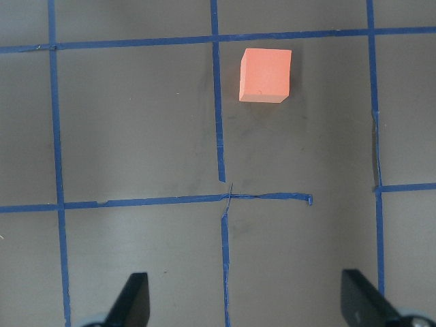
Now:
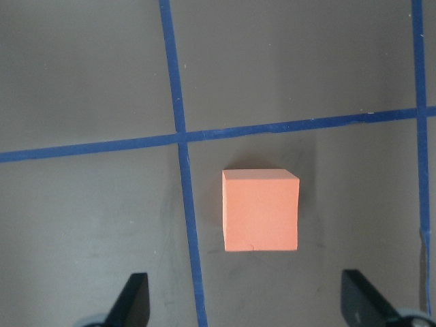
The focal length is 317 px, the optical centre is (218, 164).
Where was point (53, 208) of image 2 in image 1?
[125, 80]
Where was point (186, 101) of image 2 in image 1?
[220, 15]
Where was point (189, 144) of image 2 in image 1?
[219, 43]
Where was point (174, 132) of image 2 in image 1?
[211, 34]
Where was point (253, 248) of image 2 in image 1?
[261, 92]
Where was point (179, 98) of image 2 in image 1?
[216, 12]
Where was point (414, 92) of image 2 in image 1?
[366, 19]
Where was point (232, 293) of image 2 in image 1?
[243, 148]
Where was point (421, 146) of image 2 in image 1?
[371, 54]
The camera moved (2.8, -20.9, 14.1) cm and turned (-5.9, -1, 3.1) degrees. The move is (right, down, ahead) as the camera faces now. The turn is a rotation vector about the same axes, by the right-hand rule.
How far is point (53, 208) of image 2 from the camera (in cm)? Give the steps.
Same point in image 1: (125, 80)
Lens distortion: small
Corrected for the turn = (125, 80) rotated by (5.9, 1, -3.1) degrees = (123, 50)
Parallax in y = 50 - 208 = -158 px
Pixels from centre = 50 - 164 = -114 px
Depth = (focal length · move down - pixels from centre · move ahead) / parallax = (317 · (-20.9) - (-114) · 14.1) / (-158) = (-6625.3 - (-1607.4)) / (-158) = -5017.9 / (-158) = 31.8 cm
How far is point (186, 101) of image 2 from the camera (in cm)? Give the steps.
Same point in image 1: (220, 15)
Lens distortion: small
Corrected for the turn = (220, 15) rotated by (5.9, 1, -3.1) degrees = (216, -27)
Parallax in y = -27 - 101 = -128 px
Pixels from centre = -27 - 164 = -191 px
Depth = (focal length · move down - pixels from centre · move ahead) / parallax = (317 · (-20.9) - (-191) · 14.1) / (-128) = (-6625.3 - (-2693.1)) / (-128) = -3932.2 / (-128) = 30.7 cm
